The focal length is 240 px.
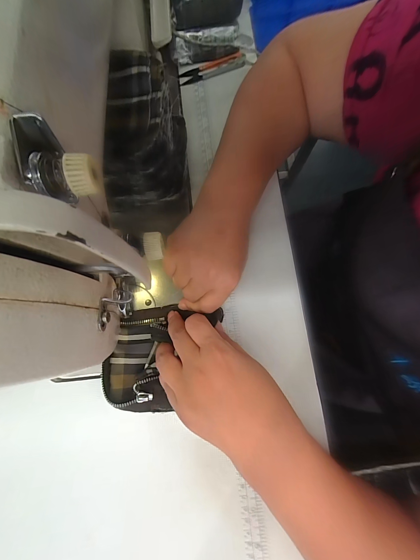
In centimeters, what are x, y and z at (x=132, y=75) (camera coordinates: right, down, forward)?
(-7.5, -19.7, 23.4)

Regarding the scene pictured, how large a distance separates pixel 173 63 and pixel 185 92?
0.037 metres

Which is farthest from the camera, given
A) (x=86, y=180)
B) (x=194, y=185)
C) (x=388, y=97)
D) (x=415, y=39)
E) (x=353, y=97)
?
(x=194, y=185)

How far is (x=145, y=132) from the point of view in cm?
22.7

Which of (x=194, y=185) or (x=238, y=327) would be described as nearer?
(x=238, y=327)

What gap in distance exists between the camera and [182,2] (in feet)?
0.956

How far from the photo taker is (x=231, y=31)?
337mm

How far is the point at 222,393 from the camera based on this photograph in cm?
19.1

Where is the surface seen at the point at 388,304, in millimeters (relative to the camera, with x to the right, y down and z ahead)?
(165, 23, 225)

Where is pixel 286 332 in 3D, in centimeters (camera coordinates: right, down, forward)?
(8.9, 6.1, 28.3)

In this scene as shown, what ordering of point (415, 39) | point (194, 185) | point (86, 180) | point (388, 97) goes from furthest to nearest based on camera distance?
point (194, 185) → point (388, 97) → point (415, 39) → point (86, 180)

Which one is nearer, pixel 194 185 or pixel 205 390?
pixel 205 390

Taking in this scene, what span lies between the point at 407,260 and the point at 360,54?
187 millimetres

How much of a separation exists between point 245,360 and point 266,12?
25.35 inches

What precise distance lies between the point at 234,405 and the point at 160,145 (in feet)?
0.767

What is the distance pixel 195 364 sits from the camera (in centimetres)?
20.8

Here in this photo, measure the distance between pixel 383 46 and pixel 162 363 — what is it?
1.080ft

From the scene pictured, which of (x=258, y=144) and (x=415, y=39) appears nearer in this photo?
(x=415, y=39)

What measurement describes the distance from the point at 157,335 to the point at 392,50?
321mm

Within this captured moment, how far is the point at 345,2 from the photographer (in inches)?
19.29

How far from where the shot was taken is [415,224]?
205mm

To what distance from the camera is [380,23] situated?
203mm

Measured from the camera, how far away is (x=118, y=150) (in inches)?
8.60
